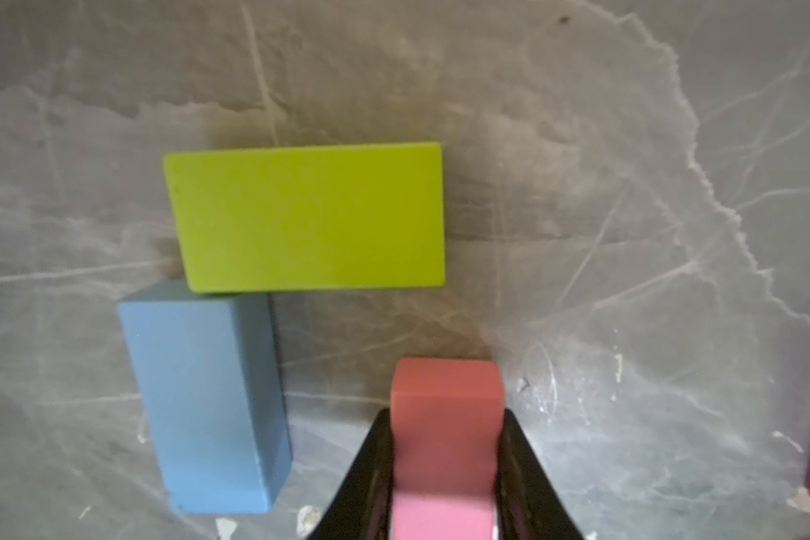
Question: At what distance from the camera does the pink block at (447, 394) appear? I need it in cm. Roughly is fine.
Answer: 8 centimetres.

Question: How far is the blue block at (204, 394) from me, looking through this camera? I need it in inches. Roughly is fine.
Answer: 3 inches.

